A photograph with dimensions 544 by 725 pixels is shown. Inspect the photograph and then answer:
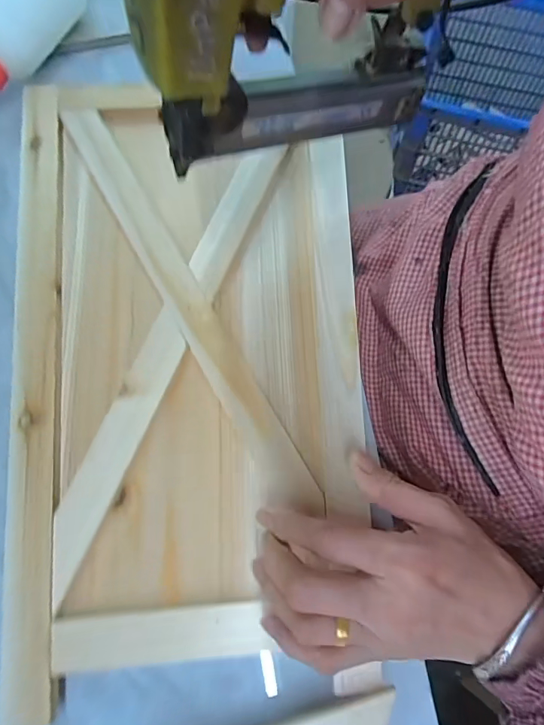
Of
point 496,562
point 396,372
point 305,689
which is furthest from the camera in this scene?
point 396,372

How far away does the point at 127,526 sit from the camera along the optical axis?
10.06 inches

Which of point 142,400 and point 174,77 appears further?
point 142,400

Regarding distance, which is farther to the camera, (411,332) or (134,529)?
(411,332)

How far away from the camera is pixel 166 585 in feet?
0.79

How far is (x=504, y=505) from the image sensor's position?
0.24m

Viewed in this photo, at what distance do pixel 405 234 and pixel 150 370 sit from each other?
0.765 feet

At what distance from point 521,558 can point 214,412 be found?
22.3 cm

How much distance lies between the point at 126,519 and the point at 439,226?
0.30 meters

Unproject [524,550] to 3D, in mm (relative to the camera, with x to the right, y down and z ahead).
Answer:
(165, 124, 256)

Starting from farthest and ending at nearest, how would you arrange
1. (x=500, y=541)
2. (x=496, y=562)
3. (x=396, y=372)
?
(x=396, y=372) > (x=500, y=541) > (x=496, y=562)

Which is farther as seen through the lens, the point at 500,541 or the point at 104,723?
the point at 500,541

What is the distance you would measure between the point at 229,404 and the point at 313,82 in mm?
198

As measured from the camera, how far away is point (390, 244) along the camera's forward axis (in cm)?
36.7

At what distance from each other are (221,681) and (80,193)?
357 millimetres

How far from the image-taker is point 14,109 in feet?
1.28

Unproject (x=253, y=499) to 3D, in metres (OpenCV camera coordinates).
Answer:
(-0.011, 0.084, 0.250)

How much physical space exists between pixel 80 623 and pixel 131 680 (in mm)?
49

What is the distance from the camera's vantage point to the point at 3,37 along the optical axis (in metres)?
0.37

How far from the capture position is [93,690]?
0.24 meters

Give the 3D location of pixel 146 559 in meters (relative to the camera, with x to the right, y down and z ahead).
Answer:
(-0.075, 0.120, 0.247)

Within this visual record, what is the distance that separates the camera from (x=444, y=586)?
17.9cm

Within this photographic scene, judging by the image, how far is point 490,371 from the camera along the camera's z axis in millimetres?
235
